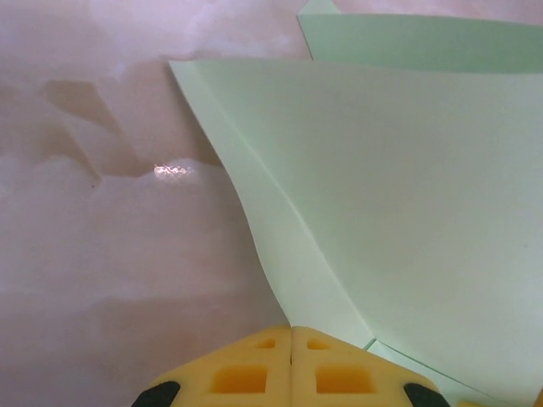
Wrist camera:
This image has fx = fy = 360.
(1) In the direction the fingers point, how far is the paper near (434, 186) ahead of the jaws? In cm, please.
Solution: 2.9 cm.
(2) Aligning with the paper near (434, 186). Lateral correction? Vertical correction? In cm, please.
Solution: 4.1 cm to the right and 3.2 cm up.
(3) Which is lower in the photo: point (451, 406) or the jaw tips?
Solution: Point (451, 406).
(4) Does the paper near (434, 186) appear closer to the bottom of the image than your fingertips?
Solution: No.
